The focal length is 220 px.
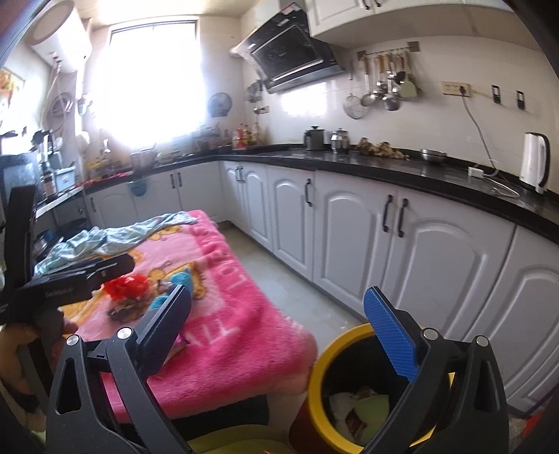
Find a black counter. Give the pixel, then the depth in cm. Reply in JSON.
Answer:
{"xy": [419, 175], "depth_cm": 48.9}

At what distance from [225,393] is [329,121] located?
158.4cm

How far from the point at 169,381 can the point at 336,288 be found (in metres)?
0.88

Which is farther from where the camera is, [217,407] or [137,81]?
[137,81]

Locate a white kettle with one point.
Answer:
(534, 162)

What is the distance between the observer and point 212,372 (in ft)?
0.77

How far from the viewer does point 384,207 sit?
64.0 cm

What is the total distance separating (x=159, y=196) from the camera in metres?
1.61

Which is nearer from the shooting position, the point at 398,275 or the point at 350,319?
the point at 398,275

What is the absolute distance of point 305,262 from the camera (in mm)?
1136

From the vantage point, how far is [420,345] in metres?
0.06

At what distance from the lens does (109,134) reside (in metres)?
1.51

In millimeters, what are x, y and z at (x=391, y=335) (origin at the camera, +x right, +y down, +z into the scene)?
(51, 48, 78)

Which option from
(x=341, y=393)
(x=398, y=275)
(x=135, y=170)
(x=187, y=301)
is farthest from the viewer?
(x=135, y=170)

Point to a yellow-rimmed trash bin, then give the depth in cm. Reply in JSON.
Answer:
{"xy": [321, 381], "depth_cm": 26.5}

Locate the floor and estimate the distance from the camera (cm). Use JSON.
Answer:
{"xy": [296, 279], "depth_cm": 130.0}

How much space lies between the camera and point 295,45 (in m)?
1.08

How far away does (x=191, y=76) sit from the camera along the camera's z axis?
1815mm

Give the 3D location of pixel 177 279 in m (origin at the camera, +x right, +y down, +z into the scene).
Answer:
(-0.193, 0.096, 0.373)

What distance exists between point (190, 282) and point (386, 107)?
1276mm

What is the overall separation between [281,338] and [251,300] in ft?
0.33
